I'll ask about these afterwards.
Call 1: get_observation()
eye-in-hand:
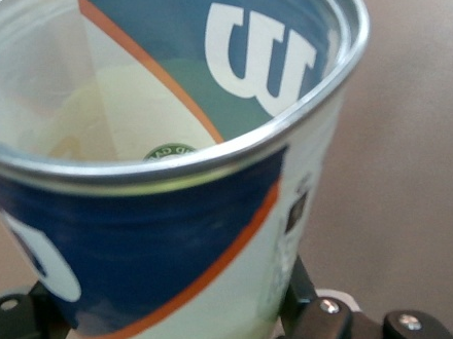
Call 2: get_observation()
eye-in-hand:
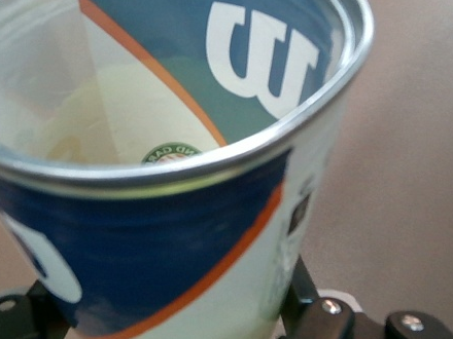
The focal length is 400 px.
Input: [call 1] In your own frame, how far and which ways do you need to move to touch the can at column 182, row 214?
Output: Right: 0.6 centimetres, up: 5.5 centimetres, back: 9.1 centimetres.
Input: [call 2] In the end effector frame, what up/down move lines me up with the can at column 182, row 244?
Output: Up: 4.8 centimetres.
